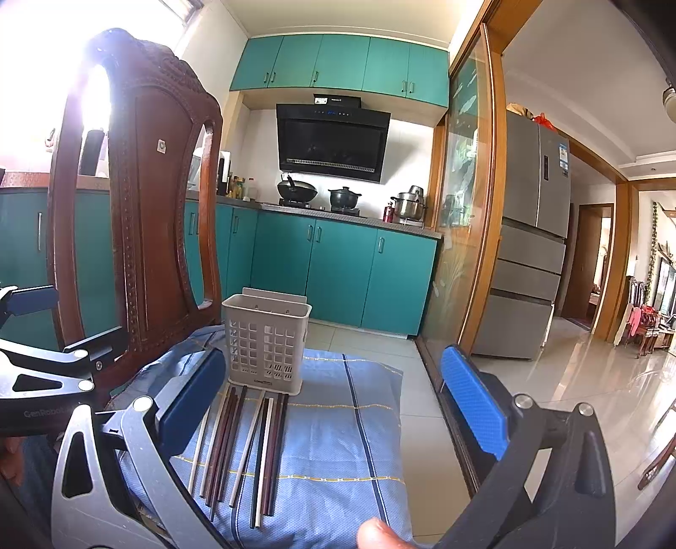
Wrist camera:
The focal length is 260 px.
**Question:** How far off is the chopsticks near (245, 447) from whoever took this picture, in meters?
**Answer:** about 0.272 meters

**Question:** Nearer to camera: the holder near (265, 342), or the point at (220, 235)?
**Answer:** the holder near (265, 342)

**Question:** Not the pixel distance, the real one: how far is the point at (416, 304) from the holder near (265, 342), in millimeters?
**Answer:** about 1509 millimeters

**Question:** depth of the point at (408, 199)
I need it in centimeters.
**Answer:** about 193.9 centimeters

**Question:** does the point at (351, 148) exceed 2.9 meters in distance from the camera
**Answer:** nope

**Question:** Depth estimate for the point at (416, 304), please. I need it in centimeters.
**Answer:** about 174.1 centimeters

